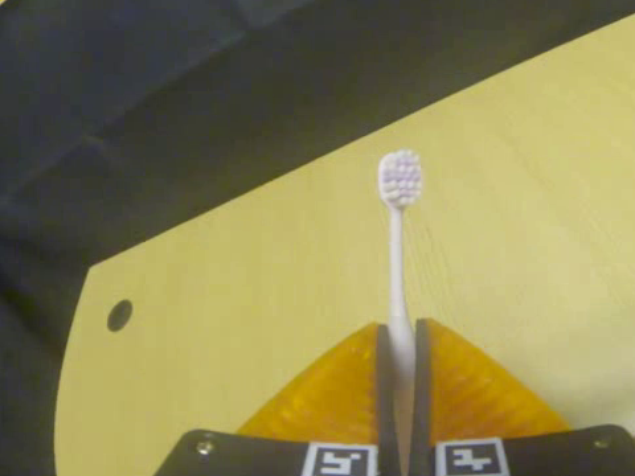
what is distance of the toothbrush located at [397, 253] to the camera About 16.3cm
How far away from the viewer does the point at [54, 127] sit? About 49.8cm
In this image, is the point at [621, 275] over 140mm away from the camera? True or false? True
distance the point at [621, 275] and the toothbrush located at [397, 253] About 19.9cm
